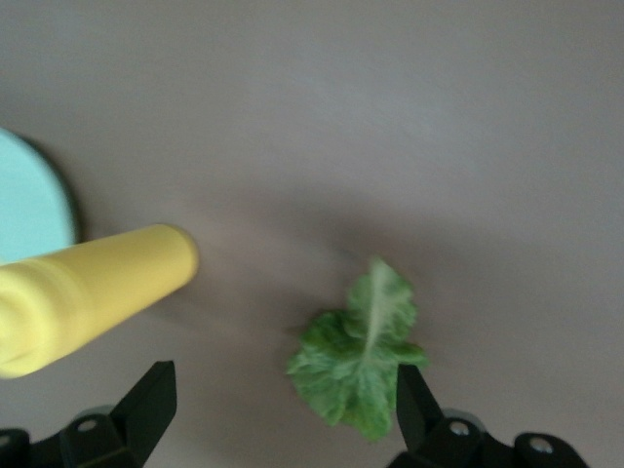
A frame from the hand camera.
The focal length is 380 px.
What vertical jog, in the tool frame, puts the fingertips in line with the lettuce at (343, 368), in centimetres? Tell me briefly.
Move the gripper 7.6 centimeters down.

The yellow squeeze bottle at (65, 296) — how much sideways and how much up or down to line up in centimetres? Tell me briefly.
Approximately 12.8 centimeters left and 2.0 centimeters up.

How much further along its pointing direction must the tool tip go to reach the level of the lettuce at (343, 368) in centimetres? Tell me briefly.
Approx. 16.1 centimeters.

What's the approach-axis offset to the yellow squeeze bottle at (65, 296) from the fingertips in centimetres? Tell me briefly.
5.0 centimeters in the pointing direction.

